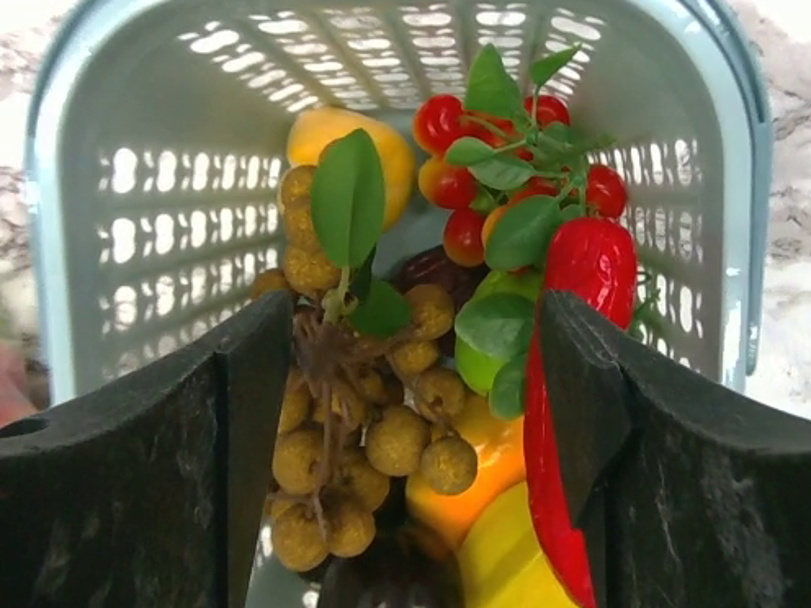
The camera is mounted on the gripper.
fingertip approach distance the basket near (177, 77): 9 cm
lateral gap from the gripper to the basket near (177, 77): 8 cm left
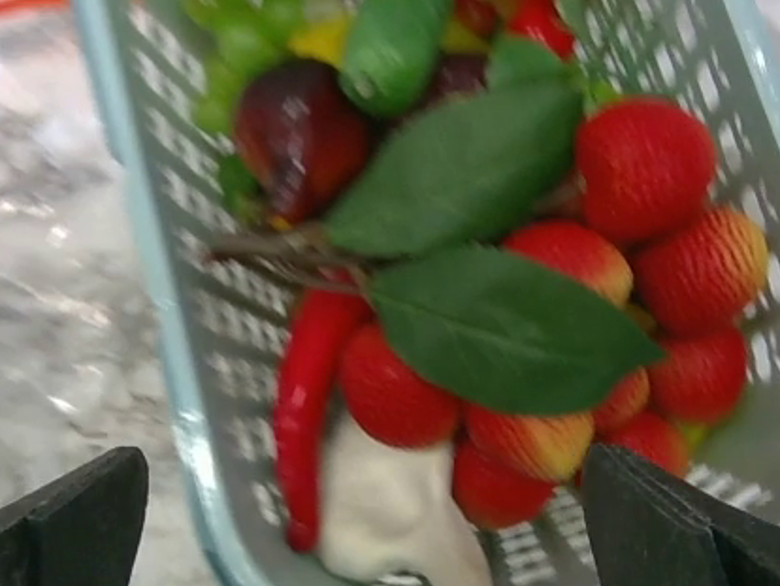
fingertip approach distance the pepper near (328, 317): 8 cm
